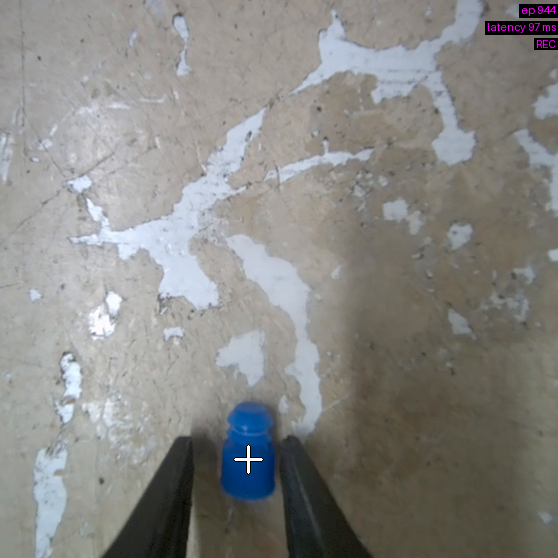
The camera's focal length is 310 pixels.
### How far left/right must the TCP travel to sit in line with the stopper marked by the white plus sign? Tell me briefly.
About 3 millimetres to the right, I think.

